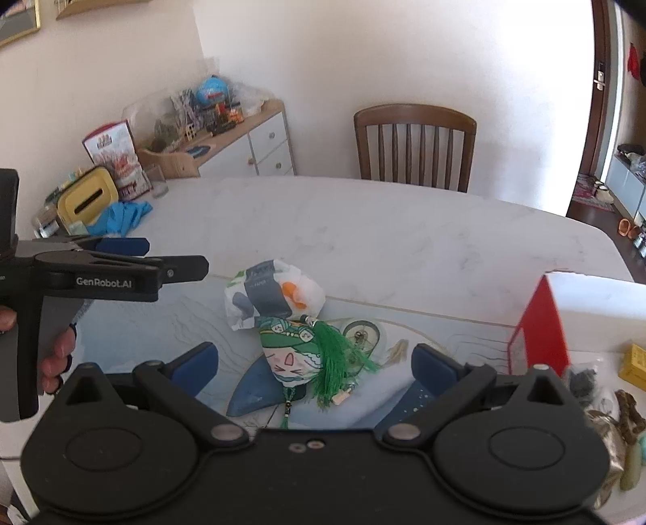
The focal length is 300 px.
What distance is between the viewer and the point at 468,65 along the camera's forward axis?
0.789 meters

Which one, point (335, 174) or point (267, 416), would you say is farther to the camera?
point (335, 174)

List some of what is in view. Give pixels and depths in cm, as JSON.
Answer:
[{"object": "wall", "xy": [404, 53], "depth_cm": 84.6}]

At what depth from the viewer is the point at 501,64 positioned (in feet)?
2.396

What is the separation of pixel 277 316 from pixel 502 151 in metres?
1.152

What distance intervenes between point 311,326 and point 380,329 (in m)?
0.089

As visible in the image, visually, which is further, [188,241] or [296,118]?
[296,118]

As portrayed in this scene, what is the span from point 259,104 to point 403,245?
1014mm

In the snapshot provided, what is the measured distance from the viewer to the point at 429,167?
3.543 ft

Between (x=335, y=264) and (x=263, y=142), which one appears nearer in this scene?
(x=335, y=264)

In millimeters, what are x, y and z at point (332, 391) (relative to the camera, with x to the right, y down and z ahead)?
(15, 107, 264)

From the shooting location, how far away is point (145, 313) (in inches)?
15.52

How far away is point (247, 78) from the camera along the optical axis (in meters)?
1.097

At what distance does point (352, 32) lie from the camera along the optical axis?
84.5 centimetres

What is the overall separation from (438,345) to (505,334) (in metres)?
0.085

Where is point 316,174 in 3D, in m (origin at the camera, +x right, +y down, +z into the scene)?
(-0.004, -0.471, 1.350)

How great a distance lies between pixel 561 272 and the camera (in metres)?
0.200

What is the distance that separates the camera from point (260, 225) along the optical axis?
0.511 metres
